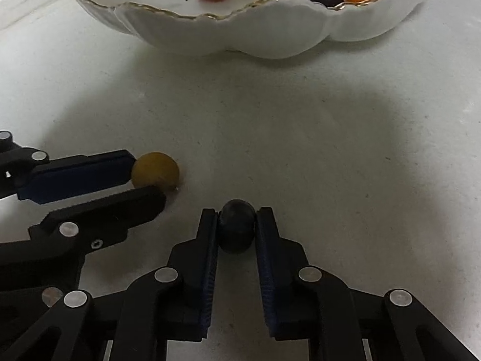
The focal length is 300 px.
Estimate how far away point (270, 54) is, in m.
0.148
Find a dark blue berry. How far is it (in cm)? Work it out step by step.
Position in the image: (237, 224)
Edge pixels: (235, 254), (238, 199)
Apparent size = √((238 − 235)² + (254 − 199)²) = 55 px
Real size ≈ 2.2 cm
Depth = focal length × real size / apparent size = 300 × 2.2 / 55 = 12.0 cm
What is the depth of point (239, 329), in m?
0.107
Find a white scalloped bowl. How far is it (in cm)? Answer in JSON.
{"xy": [241, 35], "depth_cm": 12.6}
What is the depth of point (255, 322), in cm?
10.7
